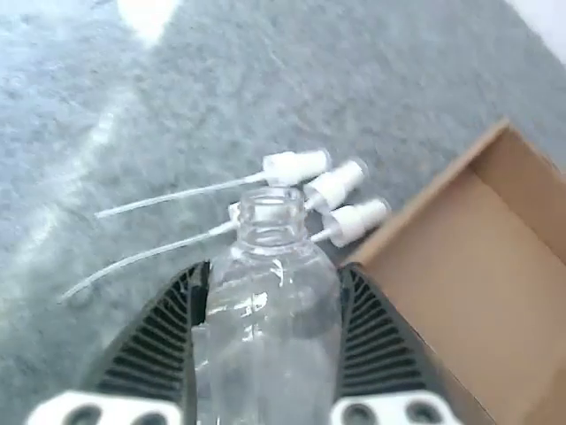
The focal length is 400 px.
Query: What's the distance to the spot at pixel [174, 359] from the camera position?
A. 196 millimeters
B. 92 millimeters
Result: B
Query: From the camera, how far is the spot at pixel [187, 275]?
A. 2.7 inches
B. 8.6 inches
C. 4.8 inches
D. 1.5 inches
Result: C
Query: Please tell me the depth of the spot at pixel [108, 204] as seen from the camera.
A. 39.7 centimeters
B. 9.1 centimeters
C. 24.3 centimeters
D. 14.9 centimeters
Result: C
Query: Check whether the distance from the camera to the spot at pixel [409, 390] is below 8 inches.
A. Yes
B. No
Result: A
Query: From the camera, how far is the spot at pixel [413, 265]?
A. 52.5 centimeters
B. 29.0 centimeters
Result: B
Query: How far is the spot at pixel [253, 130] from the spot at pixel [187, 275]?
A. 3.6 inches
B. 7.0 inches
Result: B
